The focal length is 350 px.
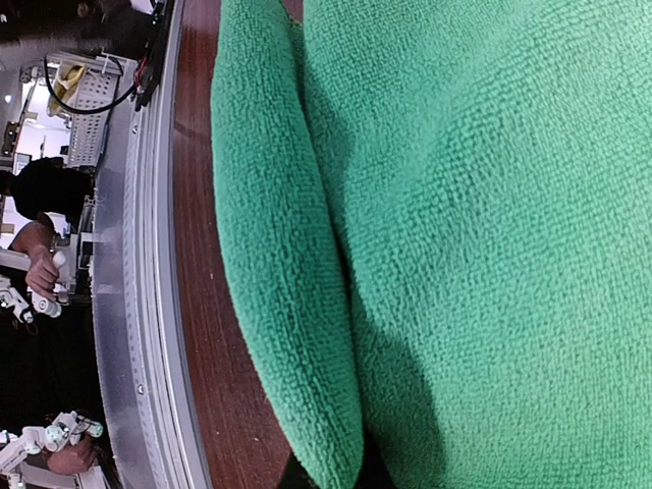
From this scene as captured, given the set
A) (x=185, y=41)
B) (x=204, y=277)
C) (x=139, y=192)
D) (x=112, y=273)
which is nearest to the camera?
(x=204, y=277)

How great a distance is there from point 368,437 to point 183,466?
222 mm

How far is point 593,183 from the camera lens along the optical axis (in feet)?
0.146

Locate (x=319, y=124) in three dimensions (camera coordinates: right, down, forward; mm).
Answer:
(-3, -28, 79)

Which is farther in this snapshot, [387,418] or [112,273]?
[112,273]

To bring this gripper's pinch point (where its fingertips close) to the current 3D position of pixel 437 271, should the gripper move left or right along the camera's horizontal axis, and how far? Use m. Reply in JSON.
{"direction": "right", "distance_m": 0.019}

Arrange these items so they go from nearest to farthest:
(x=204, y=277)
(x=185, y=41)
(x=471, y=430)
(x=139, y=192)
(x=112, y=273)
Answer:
(x=471, y=430) → (x=204, y=277) → (x=185, y=41) → (x=139, y=192) → (x=112, y=273)

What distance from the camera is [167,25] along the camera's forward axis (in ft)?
1.042

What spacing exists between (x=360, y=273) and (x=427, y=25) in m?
0.060

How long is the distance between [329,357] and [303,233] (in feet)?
0.083

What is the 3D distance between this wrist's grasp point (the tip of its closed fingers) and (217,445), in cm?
11.8

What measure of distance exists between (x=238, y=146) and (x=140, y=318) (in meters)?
0.270

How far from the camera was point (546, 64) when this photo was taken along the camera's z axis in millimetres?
47

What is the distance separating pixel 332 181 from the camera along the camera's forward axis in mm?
77

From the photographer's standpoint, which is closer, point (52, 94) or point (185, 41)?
point (185, 41)

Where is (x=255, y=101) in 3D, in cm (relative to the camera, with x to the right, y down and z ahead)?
(-1.7, -3.2, 7.3)

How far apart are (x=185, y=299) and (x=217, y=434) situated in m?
0.084

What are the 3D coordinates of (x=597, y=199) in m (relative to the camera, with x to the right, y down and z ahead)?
(0.043, -0.007, 0.044)

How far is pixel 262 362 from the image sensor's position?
0.068 metres

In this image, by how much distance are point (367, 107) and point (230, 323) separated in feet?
0.392

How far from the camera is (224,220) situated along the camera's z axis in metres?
0.074

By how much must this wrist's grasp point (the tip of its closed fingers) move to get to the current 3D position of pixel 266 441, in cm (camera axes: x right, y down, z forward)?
(-3.0, 3.3, 4.0)

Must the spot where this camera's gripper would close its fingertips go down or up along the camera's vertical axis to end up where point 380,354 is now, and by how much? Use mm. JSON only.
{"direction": "up", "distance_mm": 31}

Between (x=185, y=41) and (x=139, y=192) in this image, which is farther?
(x=139, y=192)

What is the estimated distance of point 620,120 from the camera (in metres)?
0.041

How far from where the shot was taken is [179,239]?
21.1 cm

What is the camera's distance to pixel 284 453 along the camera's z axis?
123 mm
